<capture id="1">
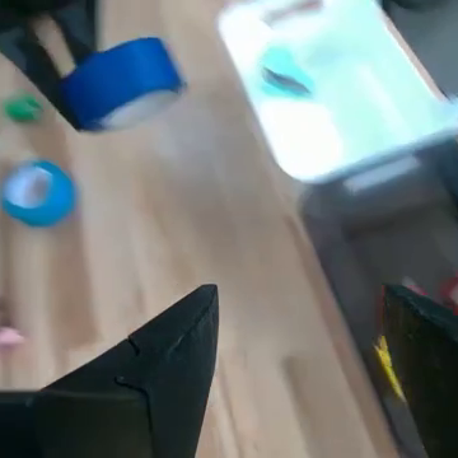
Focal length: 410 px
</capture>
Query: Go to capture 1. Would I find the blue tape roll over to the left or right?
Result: left
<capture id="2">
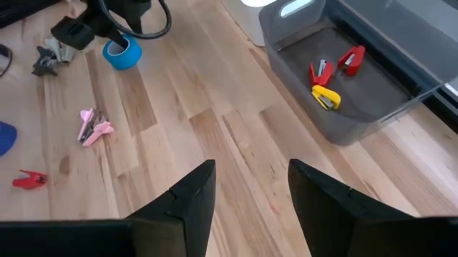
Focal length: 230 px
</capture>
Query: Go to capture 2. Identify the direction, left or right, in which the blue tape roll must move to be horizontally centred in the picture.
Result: right
